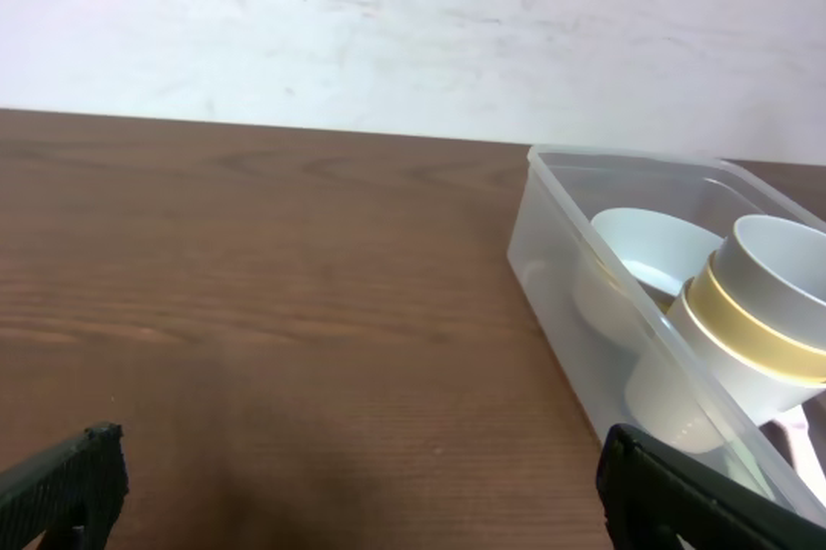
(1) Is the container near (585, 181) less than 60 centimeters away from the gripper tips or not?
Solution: yes
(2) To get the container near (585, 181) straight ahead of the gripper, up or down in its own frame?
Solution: down
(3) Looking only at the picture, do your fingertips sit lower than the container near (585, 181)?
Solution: yes
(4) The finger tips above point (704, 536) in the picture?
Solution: yes
